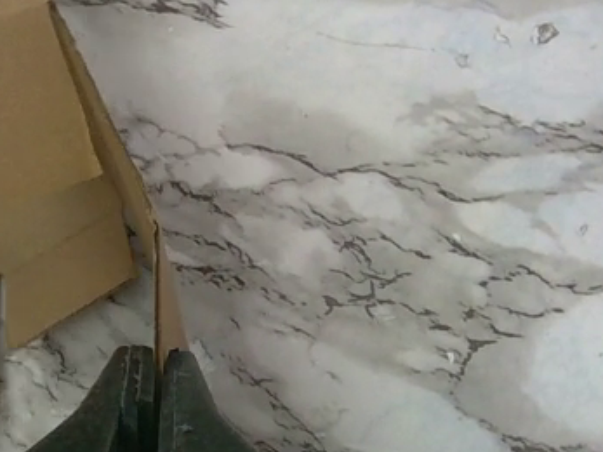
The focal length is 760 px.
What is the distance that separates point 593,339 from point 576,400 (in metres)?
0.02

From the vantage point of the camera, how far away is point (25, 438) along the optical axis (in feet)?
0.73

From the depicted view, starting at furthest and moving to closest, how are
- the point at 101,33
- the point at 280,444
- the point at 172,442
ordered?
the point at 101,33 → the point at 280,444 → the point at 172,442

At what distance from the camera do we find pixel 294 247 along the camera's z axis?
9.19 inches

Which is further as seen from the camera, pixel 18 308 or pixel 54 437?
pixel 18 308

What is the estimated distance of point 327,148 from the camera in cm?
24.3

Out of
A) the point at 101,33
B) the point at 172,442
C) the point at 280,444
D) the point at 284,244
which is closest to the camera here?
the point at 172,442

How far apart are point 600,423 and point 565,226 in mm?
55

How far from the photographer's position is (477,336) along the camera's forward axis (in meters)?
0.22

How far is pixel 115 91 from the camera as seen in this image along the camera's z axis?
10.31 inches

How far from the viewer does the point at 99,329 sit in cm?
23.2

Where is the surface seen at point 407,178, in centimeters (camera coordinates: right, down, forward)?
(3.1, -1.4, 23.7)

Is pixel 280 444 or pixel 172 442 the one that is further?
pixel 280 444

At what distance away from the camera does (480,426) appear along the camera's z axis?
209 mm

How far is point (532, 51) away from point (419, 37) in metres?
0.03

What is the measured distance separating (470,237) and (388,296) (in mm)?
29

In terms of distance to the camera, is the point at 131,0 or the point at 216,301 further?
the point at 131,0

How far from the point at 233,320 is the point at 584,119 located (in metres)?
0.12

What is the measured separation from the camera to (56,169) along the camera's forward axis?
152mm

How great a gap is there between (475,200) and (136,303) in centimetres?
10.7

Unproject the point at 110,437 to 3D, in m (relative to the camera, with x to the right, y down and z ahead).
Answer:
(-0.024, 0.027, 0.092)

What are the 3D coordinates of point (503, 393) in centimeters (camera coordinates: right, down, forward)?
(5.4, 4.6, 21.2)

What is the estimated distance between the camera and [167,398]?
108 millimetres
